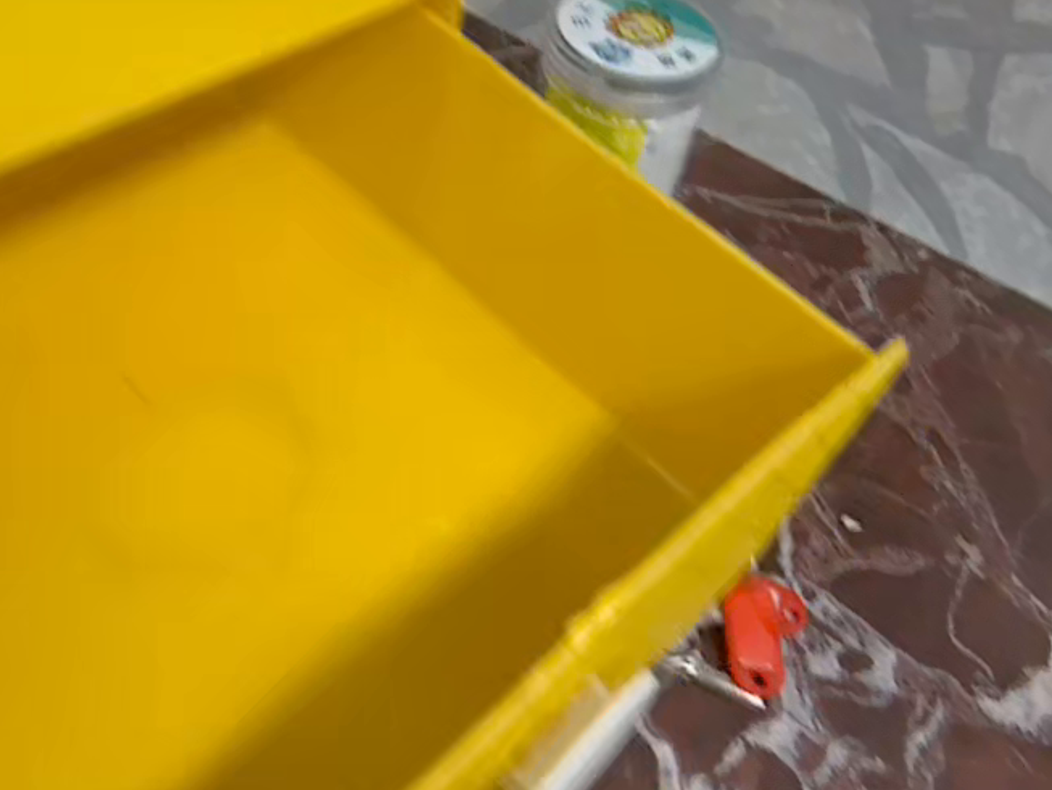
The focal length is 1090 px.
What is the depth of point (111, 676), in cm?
21.6
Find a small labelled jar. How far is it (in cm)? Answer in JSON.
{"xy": [632, 57], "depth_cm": 49.0}
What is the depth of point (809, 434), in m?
0.188
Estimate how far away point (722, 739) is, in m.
0.401
